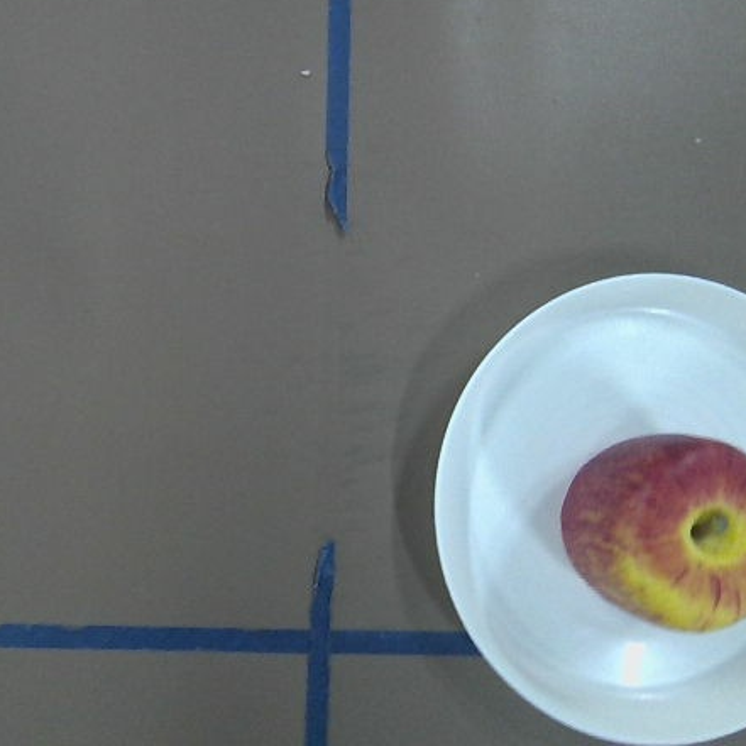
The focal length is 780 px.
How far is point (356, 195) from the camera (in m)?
0.339
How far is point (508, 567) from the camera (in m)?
0.325
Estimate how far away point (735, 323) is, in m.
0.331
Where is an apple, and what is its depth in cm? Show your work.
Position in the image: (675, 530)
Edges: (645, 618), (705, 439)
Size in pixels = sqrt((705 - 645)^2 + (618 - 439)^2) = 189 px
Real size: about 6.8 cm
Depth = focal length * real size / size in pixels = 780 * 6.8 / 189 = 28.1 cm
